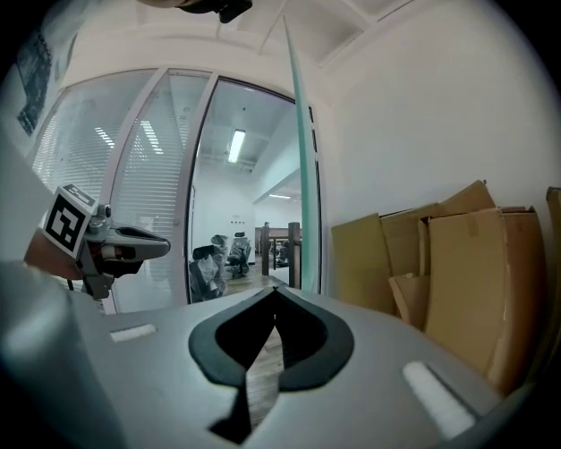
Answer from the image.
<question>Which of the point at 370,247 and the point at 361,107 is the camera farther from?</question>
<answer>The point at 361,107.</answer>
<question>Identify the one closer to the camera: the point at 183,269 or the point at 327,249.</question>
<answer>The point at 183,269.</answer>
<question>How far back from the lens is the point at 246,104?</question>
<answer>191.1 cm.</answer>
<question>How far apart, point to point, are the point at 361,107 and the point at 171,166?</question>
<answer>139.4 cm.</answer>
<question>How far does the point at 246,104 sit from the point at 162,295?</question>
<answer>290.2 cm.</answer>
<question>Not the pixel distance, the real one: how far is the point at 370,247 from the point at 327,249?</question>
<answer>34.5 cm.</answer>
